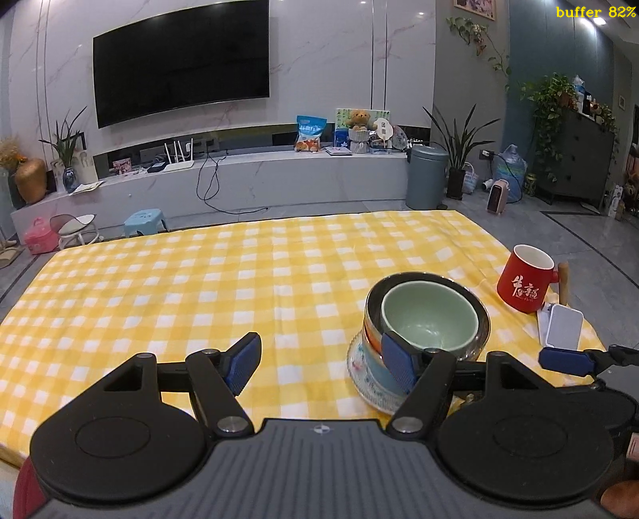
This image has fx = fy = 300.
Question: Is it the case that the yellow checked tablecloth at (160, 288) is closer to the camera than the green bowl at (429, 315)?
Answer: nope

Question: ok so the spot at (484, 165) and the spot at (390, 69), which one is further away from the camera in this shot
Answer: the spot at (484, 165)

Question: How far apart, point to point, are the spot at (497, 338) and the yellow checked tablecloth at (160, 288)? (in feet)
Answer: roughly 2 ft

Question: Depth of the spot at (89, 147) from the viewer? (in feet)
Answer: roughly 5 ft

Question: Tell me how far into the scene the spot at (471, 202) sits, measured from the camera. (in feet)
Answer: roughly 6 ft

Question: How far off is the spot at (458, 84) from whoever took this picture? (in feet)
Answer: roughly 6 ft

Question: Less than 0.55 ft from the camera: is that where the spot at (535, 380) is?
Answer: yep

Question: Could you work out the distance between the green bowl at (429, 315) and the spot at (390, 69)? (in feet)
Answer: roughly 7 ft

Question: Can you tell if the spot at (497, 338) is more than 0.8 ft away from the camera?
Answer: yep

